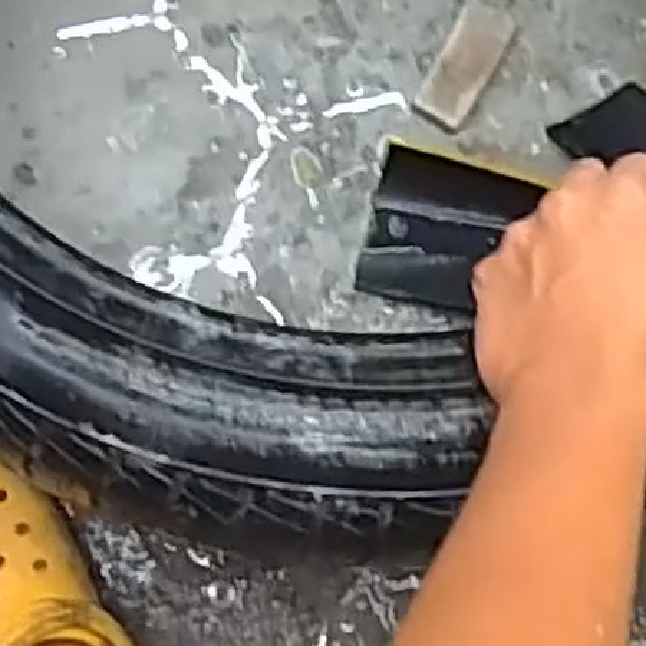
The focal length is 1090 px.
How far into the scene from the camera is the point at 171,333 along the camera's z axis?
0.456 metres

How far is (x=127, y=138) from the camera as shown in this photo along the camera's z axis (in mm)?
731

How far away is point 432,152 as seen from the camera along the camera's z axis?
74.1 centimetres

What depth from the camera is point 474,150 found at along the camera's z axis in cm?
75.4

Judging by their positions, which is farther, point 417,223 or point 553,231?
point 417,223

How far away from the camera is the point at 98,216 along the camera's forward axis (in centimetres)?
71.6

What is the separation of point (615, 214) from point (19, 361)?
24.6 cm

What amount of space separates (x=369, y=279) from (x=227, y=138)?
0.137m

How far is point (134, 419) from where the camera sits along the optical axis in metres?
0.442

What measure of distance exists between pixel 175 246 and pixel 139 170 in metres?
0.060

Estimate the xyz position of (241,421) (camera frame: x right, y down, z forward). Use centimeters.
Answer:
(-3.3, 3.9, 44.2)

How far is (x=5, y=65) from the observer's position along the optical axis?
2.395 ft

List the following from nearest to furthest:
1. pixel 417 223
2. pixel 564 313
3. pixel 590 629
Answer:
pixel 590 629, pixel 564 313, pixel 417 223

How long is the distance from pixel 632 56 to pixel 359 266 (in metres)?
0.249

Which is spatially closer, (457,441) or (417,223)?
(457,441)

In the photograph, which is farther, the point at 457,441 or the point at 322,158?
the point at 322,158

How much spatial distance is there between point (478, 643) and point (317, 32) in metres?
0.551

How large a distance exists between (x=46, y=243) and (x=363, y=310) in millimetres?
295

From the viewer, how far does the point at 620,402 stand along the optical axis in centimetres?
39.0

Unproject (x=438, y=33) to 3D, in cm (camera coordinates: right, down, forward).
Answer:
(8.2, -20.5, 76.8)

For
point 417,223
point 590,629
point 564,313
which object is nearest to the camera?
point 590,629

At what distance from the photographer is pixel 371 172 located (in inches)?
29.09

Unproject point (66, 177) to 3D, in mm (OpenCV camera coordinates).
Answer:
(-174, -99, 724)
